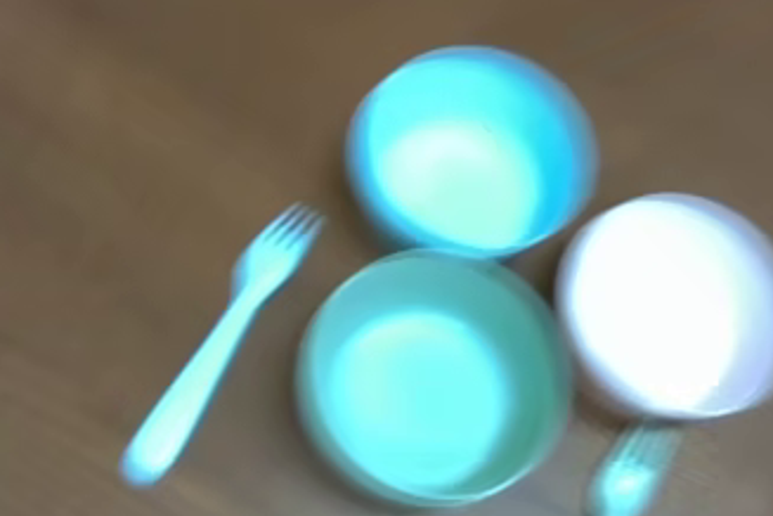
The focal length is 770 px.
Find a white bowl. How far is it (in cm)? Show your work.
Pixel: (681, 311)
Edge pixels: (679, 195), (679, 417)
Apparent size = 417 - 195 = 222 px
True size ~ 11.7 cm
Distance from the camera = focal length * true size / apparent size = 770 * 11.7 / 222 = 40.6 cm
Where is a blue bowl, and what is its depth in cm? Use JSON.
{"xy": [471, 140], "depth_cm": 44.5}
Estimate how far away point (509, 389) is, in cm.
38.9
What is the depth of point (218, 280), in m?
0.39
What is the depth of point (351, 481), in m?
0.37
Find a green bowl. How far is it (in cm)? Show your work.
Pixel: (433, 384)
Edge pixels: (302, 356), (569, 406)
Apparent size = sqrt((569 - 302)**2 + (406 - 356)**2) = 272 px
True size ~ 12.5 cm
Distance from the camera = focal length * true size / apparent size = 770 * 12.5 / 272 = 35.4 cm
